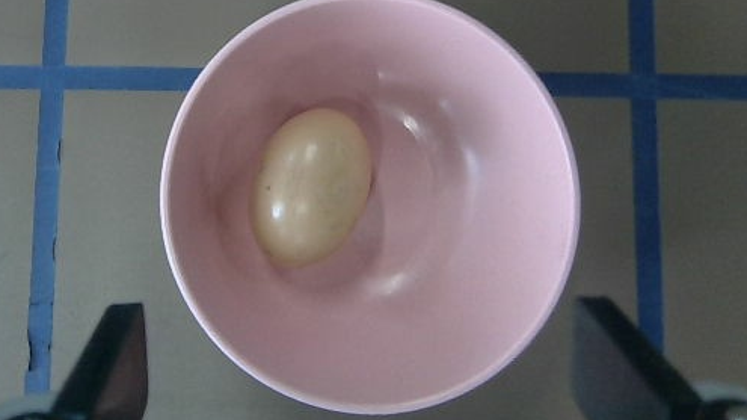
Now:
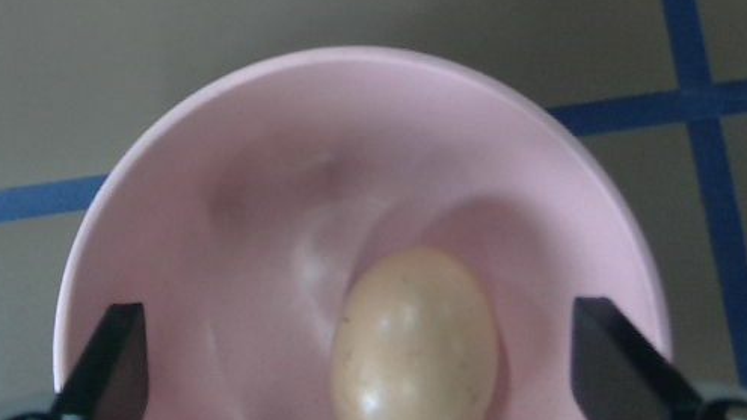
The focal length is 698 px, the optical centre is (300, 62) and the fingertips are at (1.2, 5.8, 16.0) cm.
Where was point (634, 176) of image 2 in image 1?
[585, 131]
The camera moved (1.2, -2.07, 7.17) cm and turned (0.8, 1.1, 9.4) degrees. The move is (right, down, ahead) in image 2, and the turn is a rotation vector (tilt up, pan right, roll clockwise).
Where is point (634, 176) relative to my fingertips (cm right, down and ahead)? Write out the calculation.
In image 1: (585, 131)
Lens distortion: small
Corrected for the turn = (585, 131) rotated by (-0.8, -1.1, -9.4) degrees = (578, 94)
Shift in y = 94 - 176 = -82 px
Pixels from centre = 94 - 62 = 32 px
Depth = (focal length * move down - pixels from centre * move ahead) / shift = (698 * (-2.07) - 32 * 7.17) / (-82) = (-1444.86 - 229.44) / (-82) = -1674.3 / (-82) = 20.4 cm
Right of the camera = (x - centre x) * depth / focal length = (634 - 300) * 20.4 / 698 = 9.8 cm
Down from the camera = (y - centre y) * depth / focal length = (176 - 62) * 20.4 / 698 = 3.3 cm
From the fingertips = (right, down, depth) - fingertips = (9.8, 3.3, 20.4) - (1.2, 5.8, 16.0) = (8.6, -2.5, 4.4) cm
If I closed now, would that point be between the fingertips? no
